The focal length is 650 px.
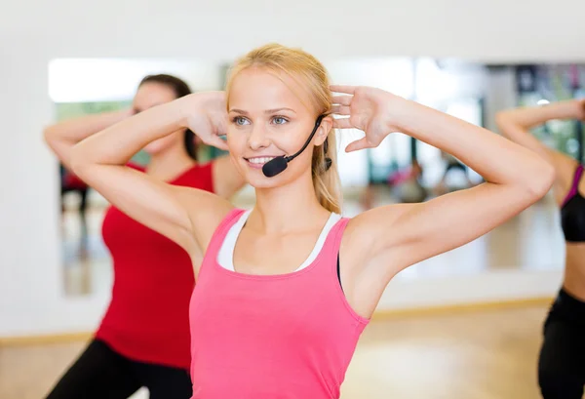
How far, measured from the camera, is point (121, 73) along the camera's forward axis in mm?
4418

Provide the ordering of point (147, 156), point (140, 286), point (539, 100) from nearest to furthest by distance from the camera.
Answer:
point (140, 286) < point (147, 156) < point (539, 100)

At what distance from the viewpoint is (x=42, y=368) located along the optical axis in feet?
12.9

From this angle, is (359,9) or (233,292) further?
(359,9)

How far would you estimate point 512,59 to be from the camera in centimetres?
500

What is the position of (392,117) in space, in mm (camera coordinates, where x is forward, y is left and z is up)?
(1270, -194, 159)

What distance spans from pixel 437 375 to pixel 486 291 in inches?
68.2

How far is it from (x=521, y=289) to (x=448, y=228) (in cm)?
427

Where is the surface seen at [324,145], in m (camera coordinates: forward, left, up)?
(1.51, -0.07, 0.12)

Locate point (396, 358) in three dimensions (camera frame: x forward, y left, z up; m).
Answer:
(3.91, -0.62, -0.95)

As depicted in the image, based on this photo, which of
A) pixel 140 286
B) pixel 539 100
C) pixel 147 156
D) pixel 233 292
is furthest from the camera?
pixel 539 100

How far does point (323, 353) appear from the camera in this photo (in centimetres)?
123

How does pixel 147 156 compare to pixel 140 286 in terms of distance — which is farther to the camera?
pixel 147 156

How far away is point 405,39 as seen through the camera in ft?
15.8

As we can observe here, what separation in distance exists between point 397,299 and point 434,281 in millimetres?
327

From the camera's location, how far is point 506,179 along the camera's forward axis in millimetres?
1244

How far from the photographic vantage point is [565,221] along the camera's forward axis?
257 cm

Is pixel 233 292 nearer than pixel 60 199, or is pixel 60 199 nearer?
pixel 233 292

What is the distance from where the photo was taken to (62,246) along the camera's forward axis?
448 centimetres

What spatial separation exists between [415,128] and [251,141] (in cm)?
32

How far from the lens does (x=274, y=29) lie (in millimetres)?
4605

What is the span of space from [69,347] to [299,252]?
3.51 meters

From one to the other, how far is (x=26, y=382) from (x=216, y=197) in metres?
2.66
